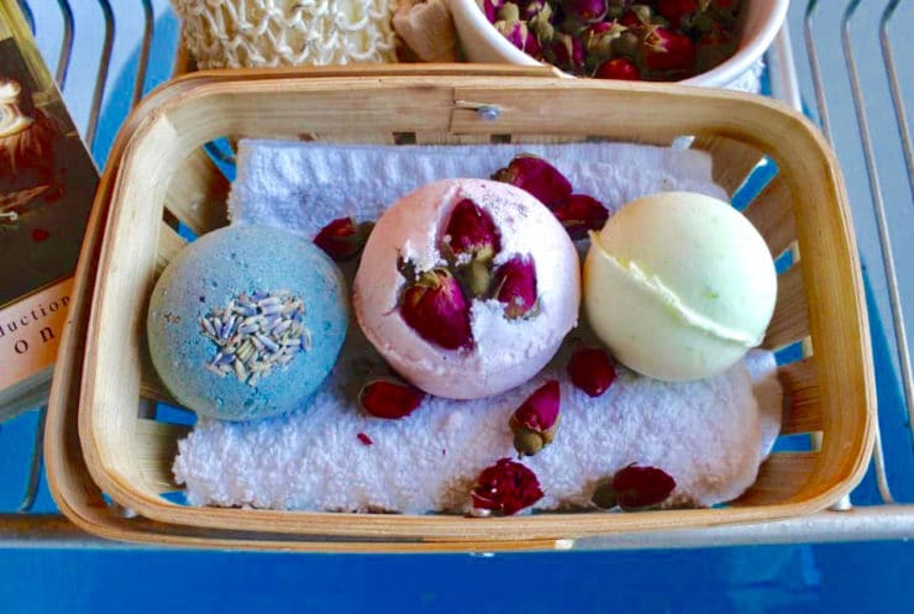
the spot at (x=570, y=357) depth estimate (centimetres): 44
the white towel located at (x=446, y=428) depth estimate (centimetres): 43
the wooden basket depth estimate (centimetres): 45
